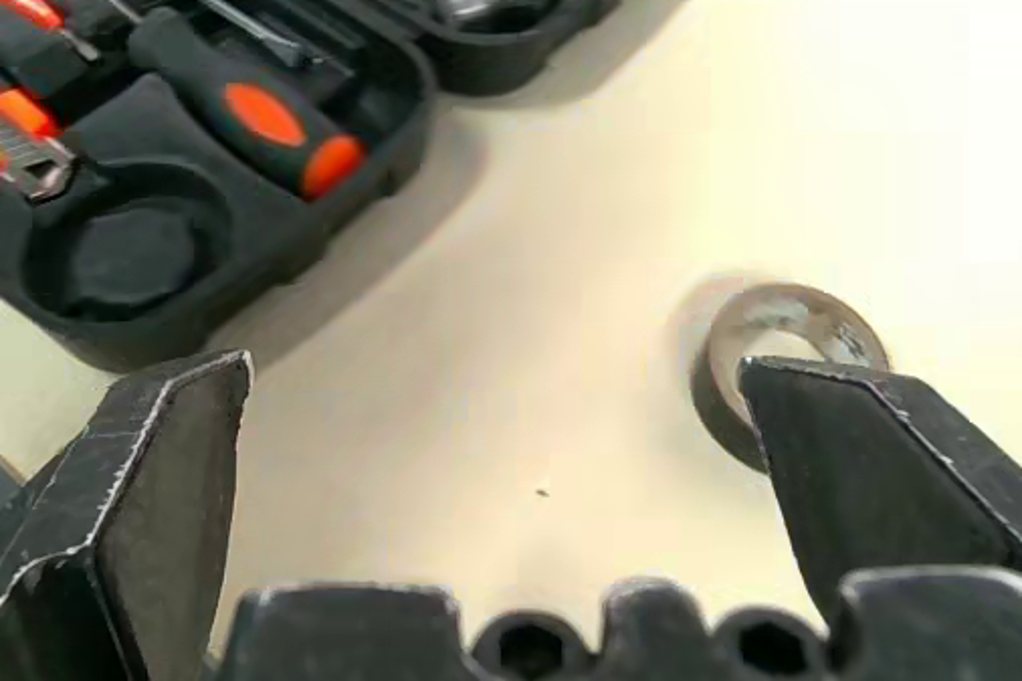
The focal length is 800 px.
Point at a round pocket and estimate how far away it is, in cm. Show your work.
Position in the image: (128, 251)
Edges: (37, 300), (219, 196)
Apparent size = sqrt((219 - 37)**2 + (300 - 196)**2) = 210 px
True size ~ 5.9 cm
Distance = focal length * true size / apparent size = 800 * 5.9 / 210 = 22.5 cm
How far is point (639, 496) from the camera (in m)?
0.227
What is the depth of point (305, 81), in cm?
26.8
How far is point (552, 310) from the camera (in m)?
0.258
